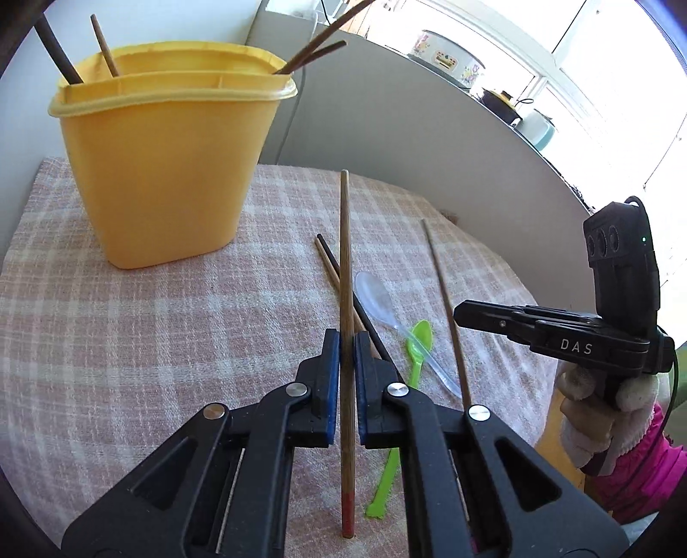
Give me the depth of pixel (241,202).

About 17.8 cm

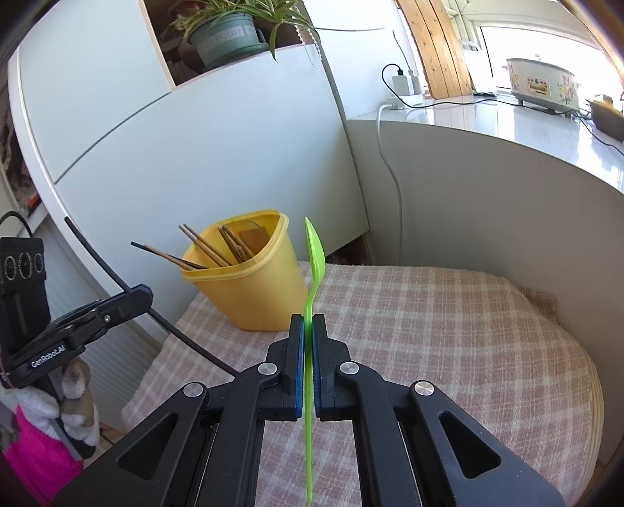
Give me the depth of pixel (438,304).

About 28.4 cm

